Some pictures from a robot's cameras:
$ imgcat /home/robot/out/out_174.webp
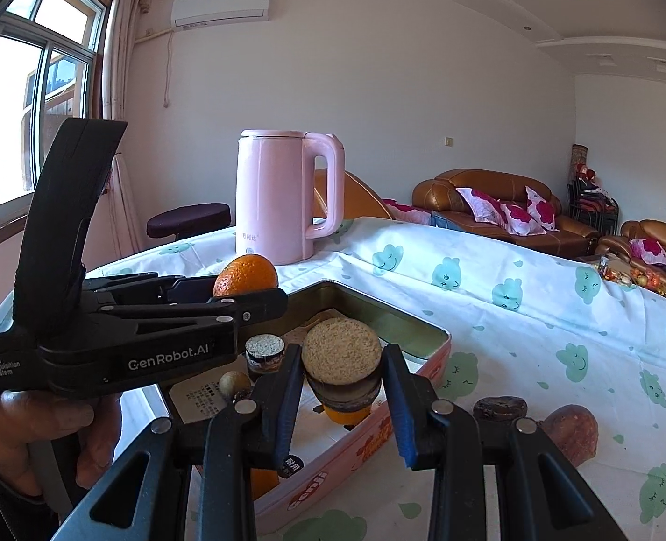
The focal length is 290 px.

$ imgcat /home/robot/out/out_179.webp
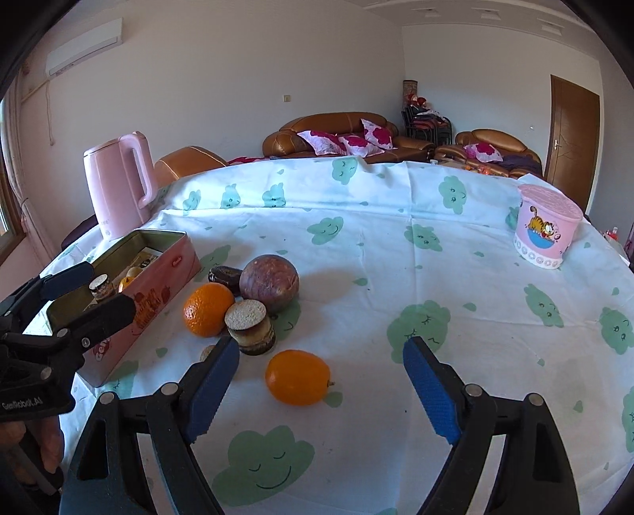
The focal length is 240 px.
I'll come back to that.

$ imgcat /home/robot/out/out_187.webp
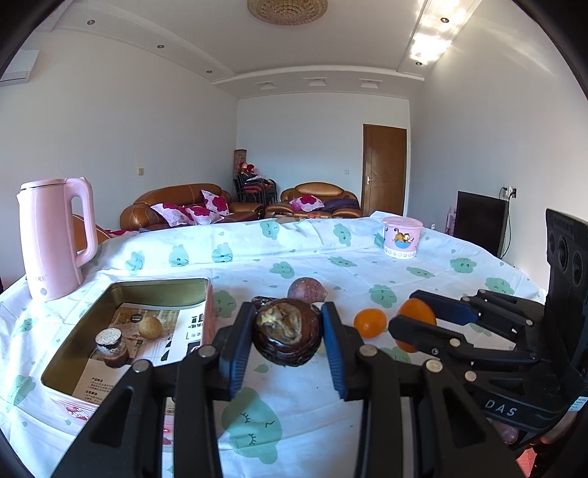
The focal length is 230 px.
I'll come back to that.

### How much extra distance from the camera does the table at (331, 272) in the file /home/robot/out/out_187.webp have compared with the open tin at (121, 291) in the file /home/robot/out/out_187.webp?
approximately 156 mm

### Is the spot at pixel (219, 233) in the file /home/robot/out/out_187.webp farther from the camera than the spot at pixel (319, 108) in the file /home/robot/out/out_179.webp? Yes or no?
no

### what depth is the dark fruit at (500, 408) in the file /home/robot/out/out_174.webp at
approximately 158 mm

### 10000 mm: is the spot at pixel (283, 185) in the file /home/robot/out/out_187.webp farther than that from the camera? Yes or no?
no

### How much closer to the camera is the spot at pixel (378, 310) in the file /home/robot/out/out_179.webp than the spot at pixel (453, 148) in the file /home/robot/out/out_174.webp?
2247 mm

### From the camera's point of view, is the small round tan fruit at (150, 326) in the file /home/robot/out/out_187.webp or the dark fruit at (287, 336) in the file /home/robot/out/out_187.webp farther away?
the small round tan fruit

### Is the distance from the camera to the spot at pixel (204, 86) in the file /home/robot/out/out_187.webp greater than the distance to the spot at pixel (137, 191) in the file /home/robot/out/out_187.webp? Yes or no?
yes

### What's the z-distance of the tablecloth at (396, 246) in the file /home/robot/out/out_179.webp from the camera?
approximately 268 mm

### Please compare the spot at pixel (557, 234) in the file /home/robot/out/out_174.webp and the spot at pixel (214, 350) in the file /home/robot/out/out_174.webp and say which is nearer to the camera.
the spot at pixel (214, 350) in the file /home/robot/out/out_174.webp

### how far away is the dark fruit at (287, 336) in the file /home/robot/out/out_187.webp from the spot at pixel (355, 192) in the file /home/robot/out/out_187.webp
approximately 4393 mm

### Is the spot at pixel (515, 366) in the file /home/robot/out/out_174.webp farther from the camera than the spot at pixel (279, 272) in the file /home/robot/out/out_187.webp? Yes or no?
no

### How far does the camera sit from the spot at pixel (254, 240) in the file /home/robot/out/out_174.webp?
approximately 447 mm

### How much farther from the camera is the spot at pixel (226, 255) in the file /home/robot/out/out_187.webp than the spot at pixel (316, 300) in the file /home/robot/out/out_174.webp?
147 mm

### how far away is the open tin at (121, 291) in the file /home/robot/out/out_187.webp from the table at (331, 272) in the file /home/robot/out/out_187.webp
approximately 348 mm

